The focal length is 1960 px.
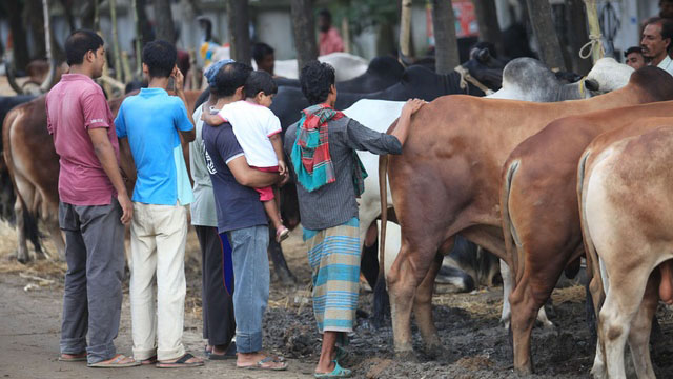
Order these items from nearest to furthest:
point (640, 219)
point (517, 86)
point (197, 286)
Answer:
1. point (640, 219)
2. point (517, 86)
3. point (197, 286)

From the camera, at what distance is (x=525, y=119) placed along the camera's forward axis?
11805 mm

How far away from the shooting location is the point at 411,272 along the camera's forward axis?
11625 mm

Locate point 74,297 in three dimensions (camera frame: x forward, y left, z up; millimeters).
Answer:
(11680, 1563, -642)

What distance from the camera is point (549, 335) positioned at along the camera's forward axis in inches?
486

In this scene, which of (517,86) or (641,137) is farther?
(517,86)

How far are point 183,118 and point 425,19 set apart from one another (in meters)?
35.7

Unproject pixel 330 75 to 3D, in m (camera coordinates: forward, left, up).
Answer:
(11.02, 0.03, 0.64)

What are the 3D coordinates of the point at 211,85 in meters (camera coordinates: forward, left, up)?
(11.73, 0.75, 0.62)

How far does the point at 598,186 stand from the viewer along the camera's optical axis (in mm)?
9320

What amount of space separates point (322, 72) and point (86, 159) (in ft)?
4.82

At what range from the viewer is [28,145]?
18.0 meters

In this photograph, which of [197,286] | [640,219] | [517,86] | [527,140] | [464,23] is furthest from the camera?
[464,23]

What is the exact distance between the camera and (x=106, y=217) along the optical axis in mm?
11281

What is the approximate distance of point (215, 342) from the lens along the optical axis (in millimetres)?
12078

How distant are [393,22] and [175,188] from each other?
1176 inches

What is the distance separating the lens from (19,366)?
1141 centimetres

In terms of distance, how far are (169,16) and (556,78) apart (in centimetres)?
1043

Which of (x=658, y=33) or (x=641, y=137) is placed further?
(x=658, y=33)

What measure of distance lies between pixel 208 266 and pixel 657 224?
3875 mm

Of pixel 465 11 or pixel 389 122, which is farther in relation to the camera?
pixel 465 11

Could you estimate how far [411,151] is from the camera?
462 inches

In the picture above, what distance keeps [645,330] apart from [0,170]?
14.0 metres
